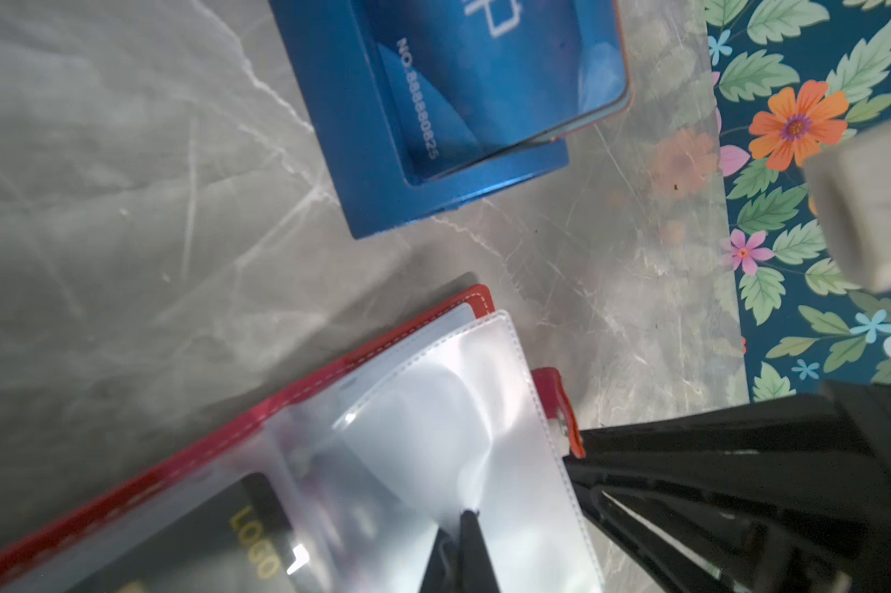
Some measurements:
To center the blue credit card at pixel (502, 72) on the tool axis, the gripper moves 0.8cm to the right and 9.9cm up.
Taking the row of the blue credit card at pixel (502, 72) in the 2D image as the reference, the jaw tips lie below it.
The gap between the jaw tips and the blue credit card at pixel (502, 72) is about 10.6cm.
